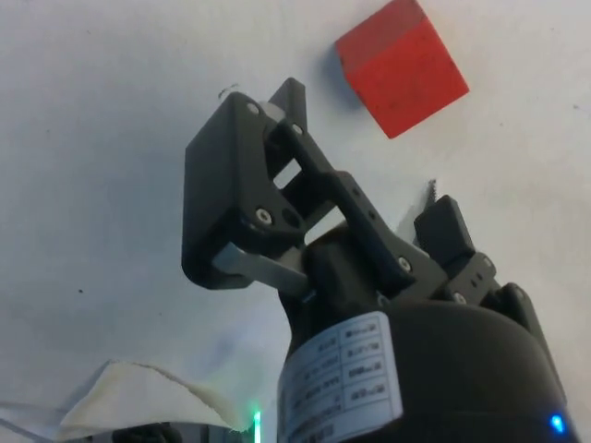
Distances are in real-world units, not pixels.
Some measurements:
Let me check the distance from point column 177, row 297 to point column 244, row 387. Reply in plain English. As the crow flies, point column 177, row 297 to point column 244, row 387 is 116 mm.
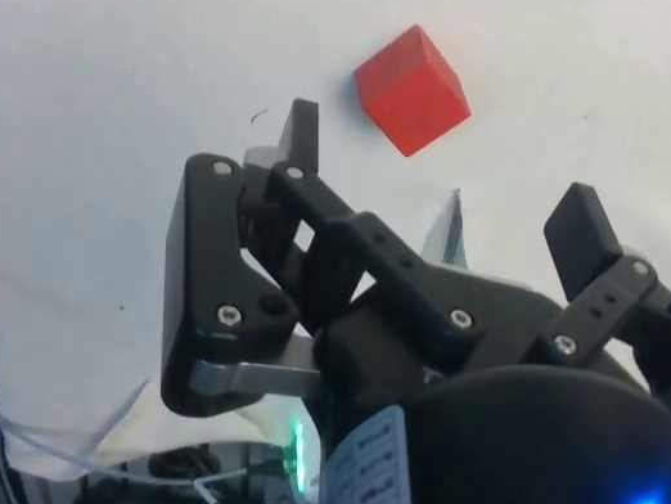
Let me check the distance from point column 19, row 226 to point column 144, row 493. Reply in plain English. As the crow flies, point column 19, row 226 to point column 144, row 493 is 317 mm.
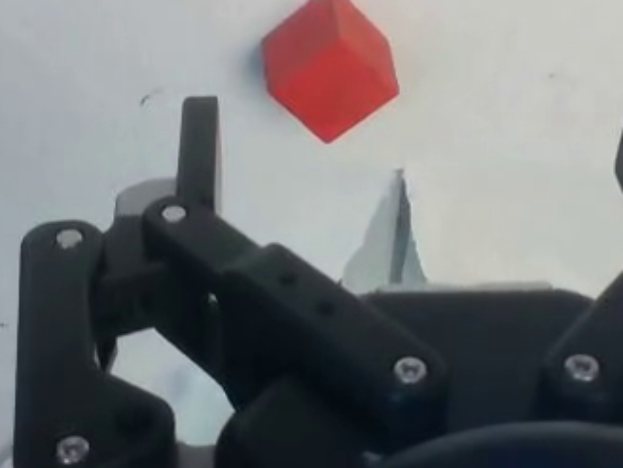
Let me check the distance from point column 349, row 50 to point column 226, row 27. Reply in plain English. As the crow flies, point column 349, row 50 to point column 226, row 27 is 83 mm.
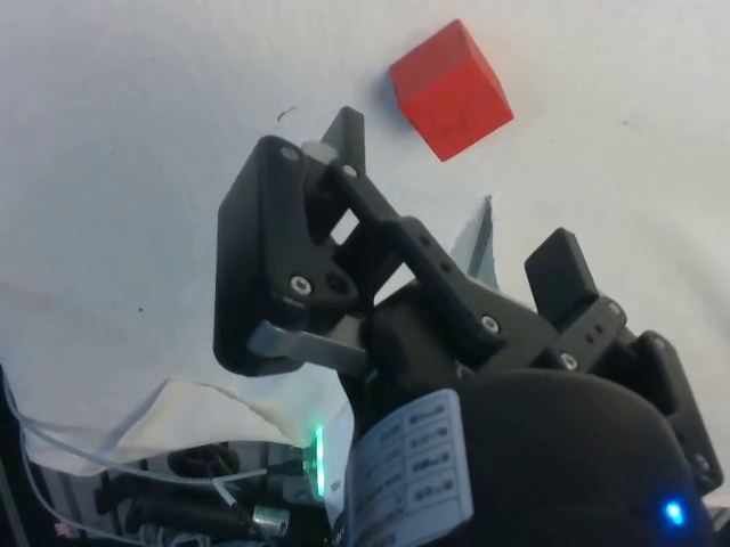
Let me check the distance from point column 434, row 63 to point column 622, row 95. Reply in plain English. As the crow flies, point column 434, row 63 to point column 622, row 95 is 139 mm.
